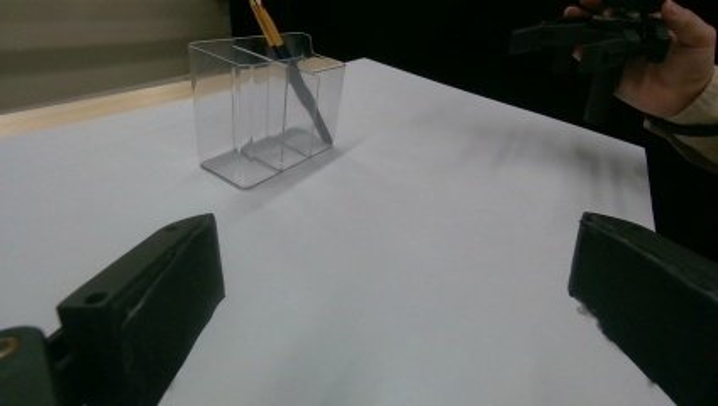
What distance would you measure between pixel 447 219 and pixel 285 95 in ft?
0.549

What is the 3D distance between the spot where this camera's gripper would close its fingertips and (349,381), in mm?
108

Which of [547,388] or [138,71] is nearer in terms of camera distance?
[547,388]

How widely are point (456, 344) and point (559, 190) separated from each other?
26.0cm

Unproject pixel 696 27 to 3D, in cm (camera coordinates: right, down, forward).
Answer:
(31.8, -16.6, 34.5)

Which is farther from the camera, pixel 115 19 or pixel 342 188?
pixel 115 19

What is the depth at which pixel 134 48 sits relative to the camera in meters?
1.358

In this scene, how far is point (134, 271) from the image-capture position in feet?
0.202

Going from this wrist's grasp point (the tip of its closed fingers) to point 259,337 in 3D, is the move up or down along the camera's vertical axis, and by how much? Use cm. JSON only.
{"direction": "down", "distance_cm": 6.4}

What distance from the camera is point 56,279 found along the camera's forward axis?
0.202m

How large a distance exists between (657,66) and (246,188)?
430mm

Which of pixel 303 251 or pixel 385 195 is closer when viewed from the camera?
pixel 303 251

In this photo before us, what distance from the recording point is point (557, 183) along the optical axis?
40.5 cm

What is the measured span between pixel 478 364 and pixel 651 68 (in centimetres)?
38.0

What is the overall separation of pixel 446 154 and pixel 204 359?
0.325 meters

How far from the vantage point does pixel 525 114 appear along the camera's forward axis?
23.34 inches

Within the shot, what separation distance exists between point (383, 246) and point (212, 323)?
127 mm

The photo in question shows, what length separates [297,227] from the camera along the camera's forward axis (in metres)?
0.273

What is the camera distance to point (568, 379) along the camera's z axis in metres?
0.203

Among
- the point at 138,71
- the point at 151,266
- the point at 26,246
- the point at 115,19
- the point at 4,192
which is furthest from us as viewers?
the point at 138,71

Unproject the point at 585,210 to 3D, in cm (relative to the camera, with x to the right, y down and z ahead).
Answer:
(22.6, 0.7, 36.6)

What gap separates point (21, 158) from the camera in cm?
28.6

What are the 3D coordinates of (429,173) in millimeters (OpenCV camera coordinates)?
(71, -31, 377)

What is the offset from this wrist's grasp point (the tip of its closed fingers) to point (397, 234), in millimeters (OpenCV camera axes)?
(20, 17, 171)

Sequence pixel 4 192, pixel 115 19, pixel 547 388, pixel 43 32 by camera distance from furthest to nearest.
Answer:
pixel 115 19 > pixel 43 32 > pixel 4 192 > pixel 547 388

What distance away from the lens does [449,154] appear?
42.0 centimetres

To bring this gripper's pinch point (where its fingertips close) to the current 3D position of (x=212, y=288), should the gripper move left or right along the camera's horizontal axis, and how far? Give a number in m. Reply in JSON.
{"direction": "left", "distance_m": 0.043}
